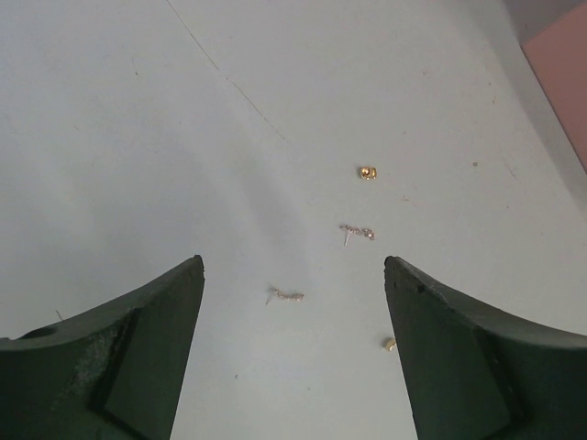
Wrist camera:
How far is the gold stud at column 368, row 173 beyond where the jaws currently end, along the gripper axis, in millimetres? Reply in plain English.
Ignoring sideways offset, the gold stud at column 368, row 173 is ahead of the fingertips along the approach axis by 130 mm.
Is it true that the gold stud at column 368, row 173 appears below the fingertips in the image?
No.
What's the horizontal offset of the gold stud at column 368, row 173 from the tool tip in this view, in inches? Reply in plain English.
The lateral shift required before the jaws line up with the gold stud at column 368, row 173 is 2.3 in to the right.
